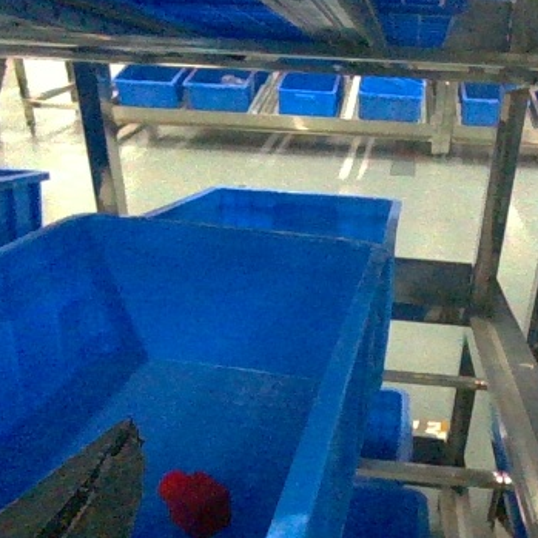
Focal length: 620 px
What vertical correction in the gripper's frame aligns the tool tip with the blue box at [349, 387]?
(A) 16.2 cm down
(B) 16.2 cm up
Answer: A
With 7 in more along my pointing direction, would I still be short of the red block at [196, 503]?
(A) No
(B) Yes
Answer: B
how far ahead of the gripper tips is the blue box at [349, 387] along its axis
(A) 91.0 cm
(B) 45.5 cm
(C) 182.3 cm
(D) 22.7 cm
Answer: D
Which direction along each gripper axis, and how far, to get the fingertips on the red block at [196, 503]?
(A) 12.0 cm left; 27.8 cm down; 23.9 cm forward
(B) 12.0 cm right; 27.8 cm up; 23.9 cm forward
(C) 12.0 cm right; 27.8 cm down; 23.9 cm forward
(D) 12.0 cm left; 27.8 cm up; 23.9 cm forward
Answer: A
